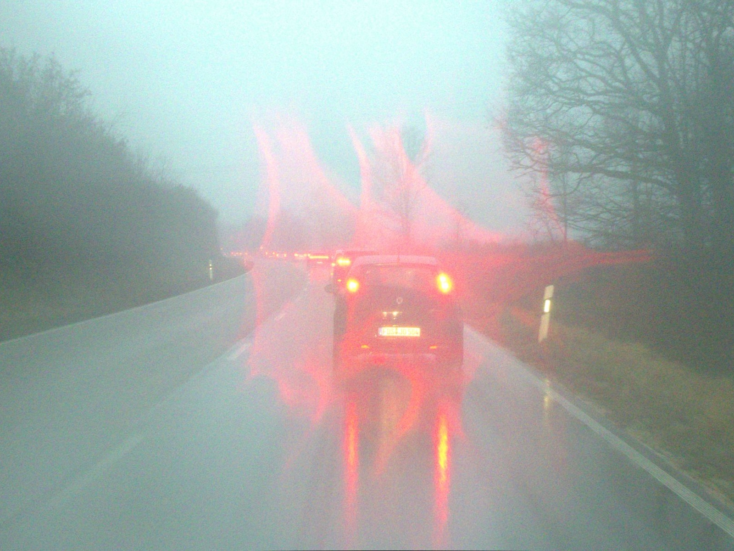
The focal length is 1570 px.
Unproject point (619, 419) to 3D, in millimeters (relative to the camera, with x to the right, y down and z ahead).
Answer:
(2306, 1310, 14356)

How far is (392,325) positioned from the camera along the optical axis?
62.1 feet

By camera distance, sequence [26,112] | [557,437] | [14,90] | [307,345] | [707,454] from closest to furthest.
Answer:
[707,454], [307,345], [557,437], [14,90], [26,112]

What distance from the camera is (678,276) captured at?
152 ft

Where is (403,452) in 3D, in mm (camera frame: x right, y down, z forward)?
(433, 2114, 18895)

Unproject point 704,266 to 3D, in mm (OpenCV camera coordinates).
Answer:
(9962, -274, 46337)

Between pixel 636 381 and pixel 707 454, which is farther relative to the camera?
pixel 636 381

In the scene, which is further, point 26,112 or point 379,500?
point 26,112

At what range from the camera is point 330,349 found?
1876 centimetres

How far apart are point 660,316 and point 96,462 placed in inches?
1432

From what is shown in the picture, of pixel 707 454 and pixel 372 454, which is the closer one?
pixel 707 454

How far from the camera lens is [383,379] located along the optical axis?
18866 millimetres

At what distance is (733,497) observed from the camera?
9952mm

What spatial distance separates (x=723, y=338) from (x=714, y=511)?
3590cm

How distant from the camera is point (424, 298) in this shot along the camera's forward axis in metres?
18.9

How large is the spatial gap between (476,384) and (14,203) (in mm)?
28892

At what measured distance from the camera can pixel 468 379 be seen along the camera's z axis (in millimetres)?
18758

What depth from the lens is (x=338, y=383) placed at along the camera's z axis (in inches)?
747

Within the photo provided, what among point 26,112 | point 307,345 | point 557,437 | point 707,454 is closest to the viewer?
point 707,454

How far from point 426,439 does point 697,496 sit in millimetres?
8936

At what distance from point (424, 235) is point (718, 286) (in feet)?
97.6

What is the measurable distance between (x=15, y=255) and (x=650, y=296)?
740 inches

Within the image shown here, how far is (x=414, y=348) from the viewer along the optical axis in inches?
744
